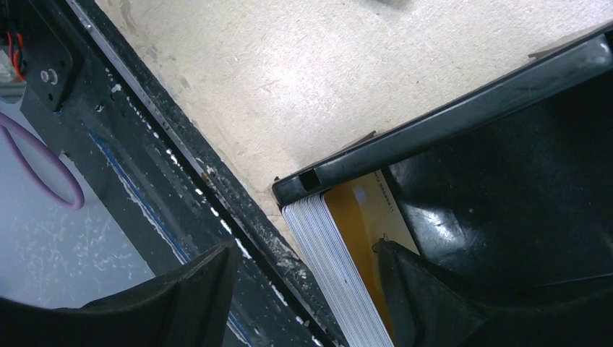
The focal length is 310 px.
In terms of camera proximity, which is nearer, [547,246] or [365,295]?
[365,295]

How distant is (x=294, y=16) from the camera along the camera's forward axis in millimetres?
180

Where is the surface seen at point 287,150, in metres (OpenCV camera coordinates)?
(-0.016, -0.018, 0.206)

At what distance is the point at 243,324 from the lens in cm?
26.5

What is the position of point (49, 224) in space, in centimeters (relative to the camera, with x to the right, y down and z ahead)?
(-30.5, 5.5, 36.0)

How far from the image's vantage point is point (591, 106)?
0.13 m

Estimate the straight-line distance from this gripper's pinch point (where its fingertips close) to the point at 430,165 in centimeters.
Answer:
8.2

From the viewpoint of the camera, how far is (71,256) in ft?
1.17

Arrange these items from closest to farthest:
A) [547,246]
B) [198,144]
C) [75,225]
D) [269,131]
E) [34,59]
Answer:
[547,246] < [269,131] < [198,144] < [34,59] < [75,225]

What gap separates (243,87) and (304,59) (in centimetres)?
4.8

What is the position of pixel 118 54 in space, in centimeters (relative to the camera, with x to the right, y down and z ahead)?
(-15.6, -9.9, 25.0)

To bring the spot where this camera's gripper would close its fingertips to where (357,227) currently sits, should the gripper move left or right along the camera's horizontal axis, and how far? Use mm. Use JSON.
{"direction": "right", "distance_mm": 23}

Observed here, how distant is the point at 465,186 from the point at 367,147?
0.09 metres

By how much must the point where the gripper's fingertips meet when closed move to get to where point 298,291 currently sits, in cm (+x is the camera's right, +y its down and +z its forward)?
(-0.8, 5.1, 9.1)

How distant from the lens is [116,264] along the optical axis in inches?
12.62

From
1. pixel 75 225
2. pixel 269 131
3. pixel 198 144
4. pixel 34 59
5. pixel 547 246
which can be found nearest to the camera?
pixel 547 246

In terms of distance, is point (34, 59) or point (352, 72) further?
point (34, 59)

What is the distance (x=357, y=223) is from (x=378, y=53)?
9.1cm

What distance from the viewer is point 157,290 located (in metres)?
0.08

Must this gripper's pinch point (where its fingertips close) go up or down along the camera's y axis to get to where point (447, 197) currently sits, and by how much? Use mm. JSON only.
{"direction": "up", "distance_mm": 25}

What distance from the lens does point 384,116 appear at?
0.17 meters

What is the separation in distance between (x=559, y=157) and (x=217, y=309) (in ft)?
0.53

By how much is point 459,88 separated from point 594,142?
6.2 cm

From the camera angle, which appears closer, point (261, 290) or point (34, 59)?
point (261, 290)

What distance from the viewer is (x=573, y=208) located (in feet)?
0.48

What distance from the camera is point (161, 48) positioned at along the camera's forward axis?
0.23 meters
